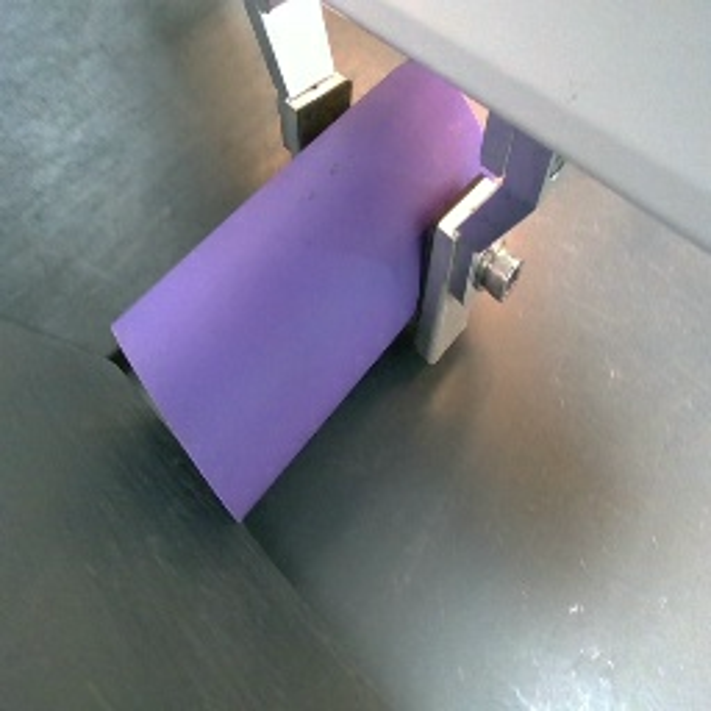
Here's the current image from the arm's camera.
From this vantage point, how far off is the point at (662,542)? Tell me briefly.
Answer: It's 11.2 cm away.
Work out how far the point at (93,640) is from the camera's viewpoint. Tell me briefly.
Answer: Somewhere near 7.2 cm.
Compute the depth of the point at (148,554) in camera coordinates. Tell me briefly.
Answer: Its depth is about 9.2 cm.
Can you see whether the point at (495,548) or the point at (37,548) is farther from the camera? Tell me briefly.
Answer: Probably the point at (495,548).
Find the distance between the point at (604,495) and the point at (662,542). Tell me briefly.
Answer: Looks like 1.5 cm.
Distance of the point at (462,290) from the lens? Tell me briefly.
Answer: 12.2 cm from the camera.
Estimate the camera's range to the point at (604,495). Tell me briefly.
Answer: Roughly 11.9 cm.
